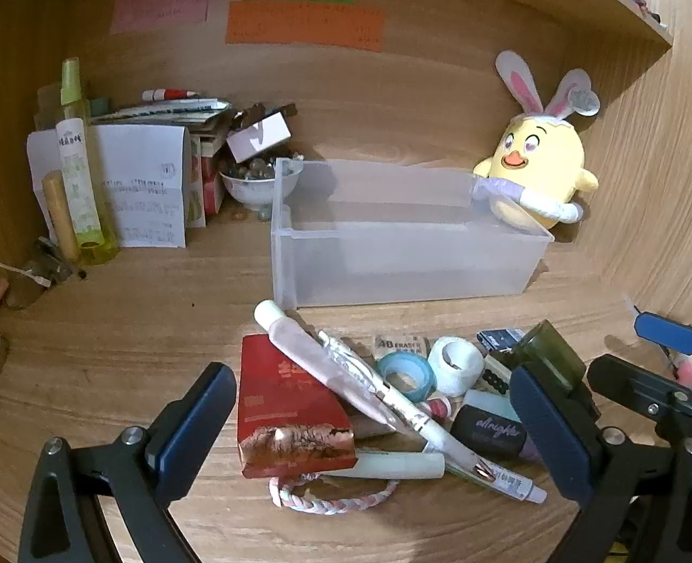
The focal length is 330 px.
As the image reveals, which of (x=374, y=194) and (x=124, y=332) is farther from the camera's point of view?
(x=374, y=194)

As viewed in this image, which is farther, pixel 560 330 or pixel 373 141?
pixel 373 141

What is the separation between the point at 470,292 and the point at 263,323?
0.627ft

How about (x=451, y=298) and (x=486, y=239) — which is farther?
(x=451, y=298)

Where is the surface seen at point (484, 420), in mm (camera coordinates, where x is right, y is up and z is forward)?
(80, -84, 171)

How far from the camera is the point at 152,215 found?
30.5cm

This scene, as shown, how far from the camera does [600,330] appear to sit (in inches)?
10.97

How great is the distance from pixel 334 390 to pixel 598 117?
51.5 centimetres

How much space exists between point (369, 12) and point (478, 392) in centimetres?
45.5

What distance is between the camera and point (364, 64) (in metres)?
0.379

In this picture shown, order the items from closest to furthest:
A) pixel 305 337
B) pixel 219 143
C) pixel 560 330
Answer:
1. pixel 305 337
2. pixel 560 330
3. pixel 219 143

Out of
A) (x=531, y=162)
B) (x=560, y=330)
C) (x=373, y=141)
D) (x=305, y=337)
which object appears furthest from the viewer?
(x=373, y=141)

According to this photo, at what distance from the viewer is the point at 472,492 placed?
158 mm

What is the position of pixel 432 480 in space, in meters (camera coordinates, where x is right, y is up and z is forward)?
(0.049, -0.119, 0.166)

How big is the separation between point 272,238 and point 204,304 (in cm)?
10.0

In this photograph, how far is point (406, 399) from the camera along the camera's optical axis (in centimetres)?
18.9

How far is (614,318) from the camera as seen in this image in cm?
29.6

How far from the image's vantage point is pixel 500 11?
12.90 inches

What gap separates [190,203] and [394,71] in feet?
1.055

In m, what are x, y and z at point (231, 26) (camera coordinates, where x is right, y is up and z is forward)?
(-0.158, 0.326, 0.313)

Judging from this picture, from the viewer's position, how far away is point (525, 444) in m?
0.161

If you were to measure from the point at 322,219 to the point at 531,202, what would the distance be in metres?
0.265

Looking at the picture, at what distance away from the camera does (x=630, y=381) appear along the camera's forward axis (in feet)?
0.315
